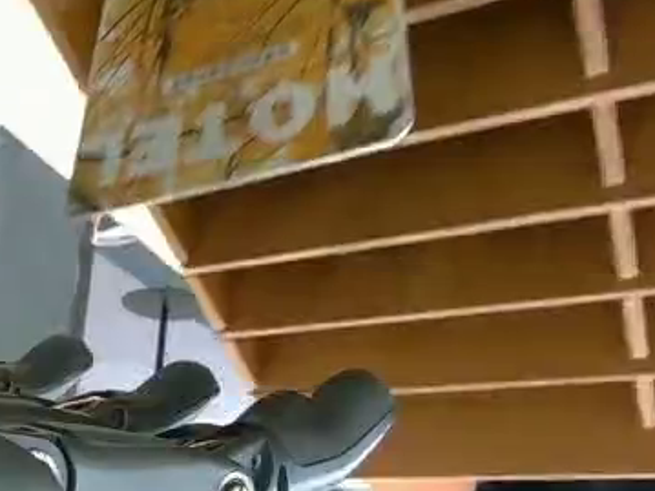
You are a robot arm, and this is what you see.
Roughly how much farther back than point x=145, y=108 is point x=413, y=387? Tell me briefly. Looks like 9.4 centimetres.
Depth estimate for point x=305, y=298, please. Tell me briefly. Looks like 20.7 centimetres.
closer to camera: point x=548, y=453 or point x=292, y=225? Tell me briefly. Point x=292, y=225 is the nearer one.
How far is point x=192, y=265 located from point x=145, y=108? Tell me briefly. Roughly 7.7 centimetres.
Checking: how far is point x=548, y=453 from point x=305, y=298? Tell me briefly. Estimated: 7.6 centimetres.
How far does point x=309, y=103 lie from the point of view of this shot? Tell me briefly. 11.0 centimetres or so.
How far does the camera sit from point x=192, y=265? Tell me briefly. I'd say 19.3 centimetres.
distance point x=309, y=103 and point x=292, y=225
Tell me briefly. The distance is about 8.0 centimetres.
